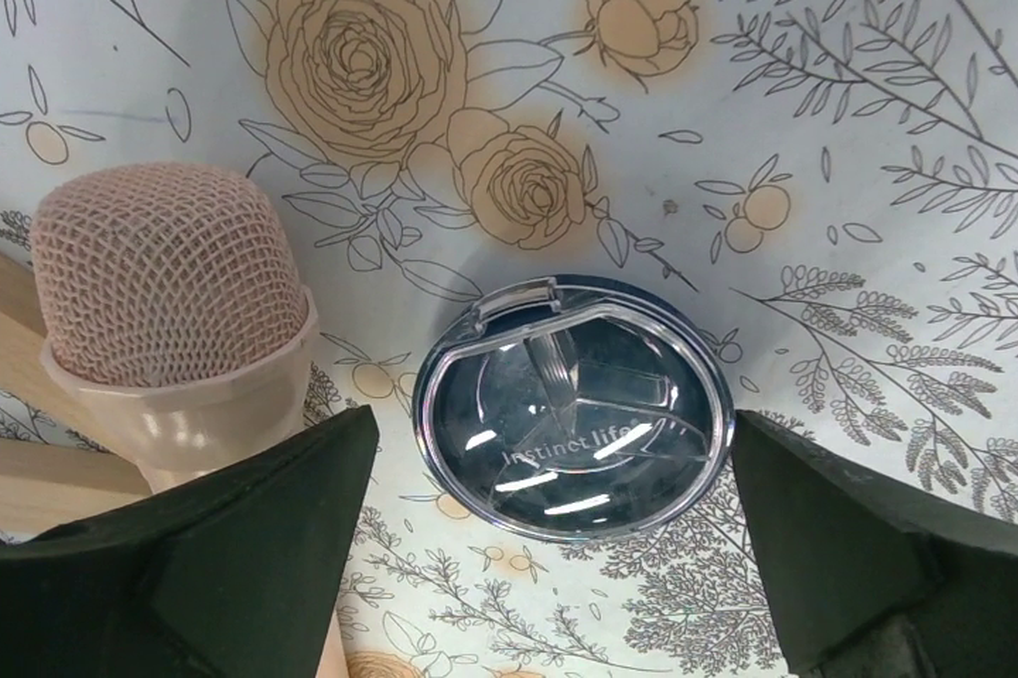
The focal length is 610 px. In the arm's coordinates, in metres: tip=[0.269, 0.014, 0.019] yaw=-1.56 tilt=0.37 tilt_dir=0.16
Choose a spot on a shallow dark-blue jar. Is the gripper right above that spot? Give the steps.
Shallow dark-blue jar: at (574, 410)
Spot straight below the gripper: (549, 421)
Gap right in the image ≈ 0.006 m
Gap up in the image ≈ 0.008 m
Image right, in the arm's axes = (cos(yaw), sin(yaw)) = (cos(-1.56), sin(-1.56)) = (0.011, -1.000)
Image up, in the arm's axes = (-sin(yaw), cos(yaw)) = (1.000, 0.011)
Move = gap right × image right + gap up × image up = 0.006 × (0.011, -1.000) + 0.008 × (1.000, 0.011) = (0.008, -0.006) m
Target = tip + move = (0.269, 0.014) + (0.008, -0.006) = (0.277, 0.008) m
Length of the move = √(0.008² + (-0.006)²) = 0.010 m
Lined up (within 0.02 m)? 0.010 < 0.02, so yes
